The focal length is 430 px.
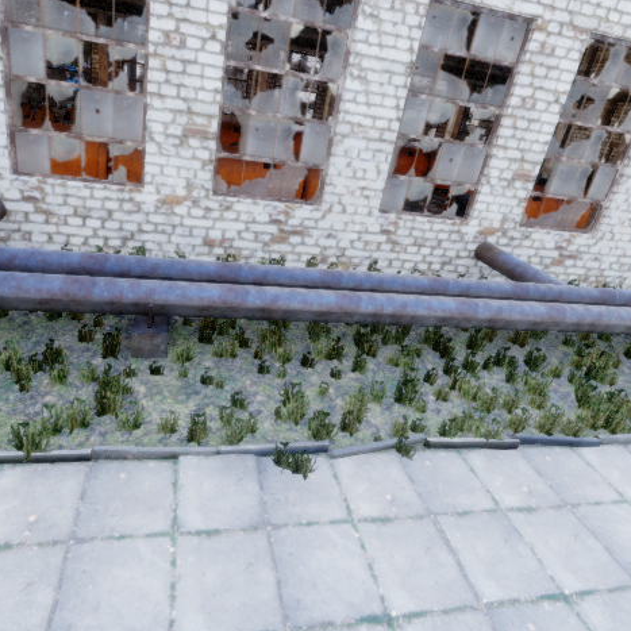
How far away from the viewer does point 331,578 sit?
4.61 m

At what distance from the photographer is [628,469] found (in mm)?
7174

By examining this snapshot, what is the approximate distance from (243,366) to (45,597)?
13.5ft

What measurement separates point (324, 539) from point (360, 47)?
9820 millimetres

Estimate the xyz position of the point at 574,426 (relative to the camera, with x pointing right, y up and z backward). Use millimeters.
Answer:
(4080, -1713, -7521)

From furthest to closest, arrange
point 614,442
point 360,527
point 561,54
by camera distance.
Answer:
point 561,54
point 614,442
point 360,527

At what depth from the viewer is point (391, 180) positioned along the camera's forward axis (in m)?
26.0

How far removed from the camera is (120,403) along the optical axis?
5.92m

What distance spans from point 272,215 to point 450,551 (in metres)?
8.21

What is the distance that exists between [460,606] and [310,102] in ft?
156

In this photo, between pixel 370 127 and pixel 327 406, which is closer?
pixel 327 406

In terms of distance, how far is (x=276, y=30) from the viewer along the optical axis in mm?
23460

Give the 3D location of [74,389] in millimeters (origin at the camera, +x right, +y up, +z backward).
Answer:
(-3512, -1063, -6092)

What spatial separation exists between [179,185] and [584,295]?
32.1ft

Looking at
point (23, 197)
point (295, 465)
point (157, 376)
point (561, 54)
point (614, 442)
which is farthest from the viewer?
point (561, 54)

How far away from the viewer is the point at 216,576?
14.3ft

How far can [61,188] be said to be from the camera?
366 inches

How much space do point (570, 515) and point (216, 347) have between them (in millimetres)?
5479

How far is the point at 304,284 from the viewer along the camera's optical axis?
8.34 meters

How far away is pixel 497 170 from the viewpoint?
12.1 meters

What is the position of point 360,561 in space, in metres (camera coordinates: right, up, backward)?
(0.43, -2.54, -4.85)

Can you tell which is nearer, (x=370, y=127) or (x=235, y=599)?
(x=235, y=599)

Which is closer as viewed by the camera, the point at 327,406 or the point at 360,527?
the point at 360,527
